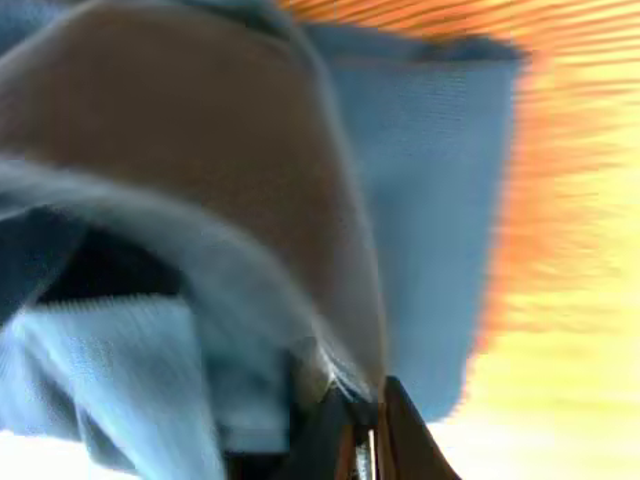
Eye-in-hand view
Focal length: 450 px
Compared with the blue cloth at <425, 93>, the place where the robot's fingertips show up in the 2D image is lower.
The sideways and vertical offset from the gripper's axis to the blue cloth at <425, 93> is 1.6 cm right and 5.3 cm up.
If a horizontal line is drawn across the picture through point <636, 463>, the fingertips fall above it.
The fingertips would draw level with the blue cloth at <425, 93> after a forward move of 7.0 cm.
